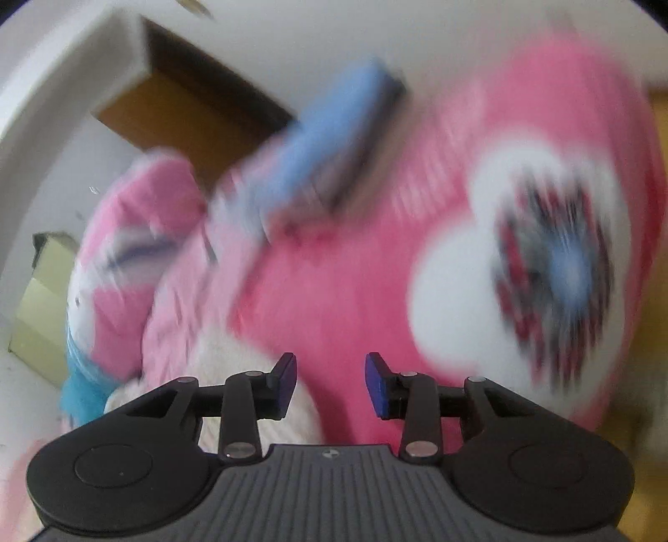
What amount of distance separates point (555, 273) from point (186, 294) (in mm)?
707

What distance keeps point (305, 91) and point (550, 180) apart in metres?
1.77

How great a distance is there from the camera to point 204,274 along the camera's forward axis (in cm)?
65.0

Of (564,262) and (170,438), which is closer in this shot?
(170,438)

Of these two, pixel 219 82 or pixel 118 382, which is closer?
pixel 118 382

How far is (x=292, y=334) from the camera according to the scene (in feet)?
1.12

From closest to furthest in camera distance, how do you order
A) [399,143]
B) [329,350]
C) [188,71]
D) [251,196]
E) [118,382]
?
[329,350] → [399,143] → [251,196] → [118,382] → [188,71]

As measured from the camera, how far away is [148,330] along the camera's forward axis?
73.6cm

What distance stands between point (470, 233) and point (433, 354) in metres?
0.09

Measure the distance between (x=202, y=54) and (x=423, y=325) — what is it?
7.456ft

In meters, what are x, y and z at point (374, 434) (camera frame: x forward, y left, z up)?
(0.175, -0.026, -0.090)

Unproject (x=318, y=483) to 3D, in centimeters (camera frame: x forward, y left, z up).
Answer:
(4.7, 0.2, -3.4)

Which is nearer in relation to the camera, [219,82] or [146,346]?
[146,346]

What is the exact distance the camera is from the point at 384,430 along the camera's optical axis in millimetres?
171

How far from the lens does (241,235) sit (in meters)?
0.63

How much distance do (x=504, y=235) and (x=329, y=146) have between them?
7.95 inches

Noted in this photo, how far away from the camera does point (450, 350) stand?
168 mm

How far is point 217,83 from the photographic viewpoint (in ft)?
6.07

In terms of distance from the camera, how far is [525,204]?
0.17m

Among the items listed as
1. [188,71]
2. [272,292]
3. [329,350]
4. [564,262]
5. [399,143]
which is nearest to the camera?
[564,262]

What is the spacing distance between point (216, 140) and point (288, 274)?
7.395 ft

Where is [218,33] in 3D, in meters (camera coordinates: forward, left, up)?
(1.263, 0.655, 1.460)

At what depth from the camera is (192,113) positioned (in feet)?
6.82
